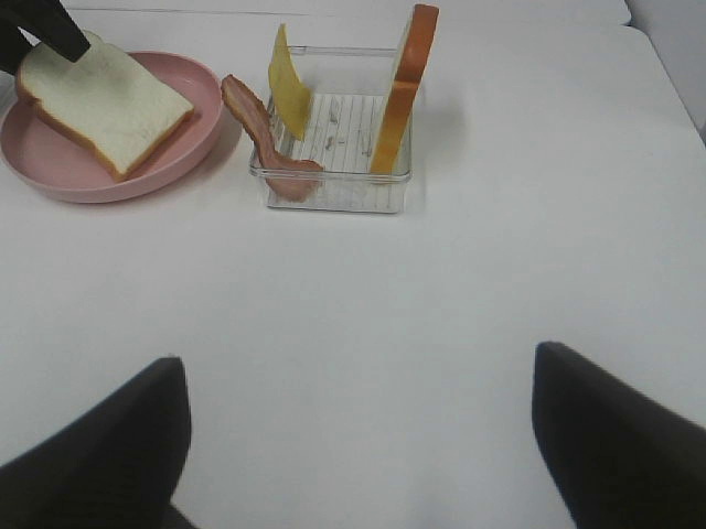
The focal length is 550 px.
Question: Which lies at a shorter distance from the camera: the spot at <634, 364> or the spot at <288, 89>?
[1] the spot at <634, 364>
[2] the spot at <288, 89>
Answer: [1]

Question: Is the spot at <105, 322> nearer than 28 cm to the camera or not?
[1] No
[2] Yes
Answer: [1]

Question: between the spot at <576, 29> and the spot at <206, 140> which is further from camera
[1] the spot at <206, 140>
[2] the spot at <576, 29>
Answer: [2]

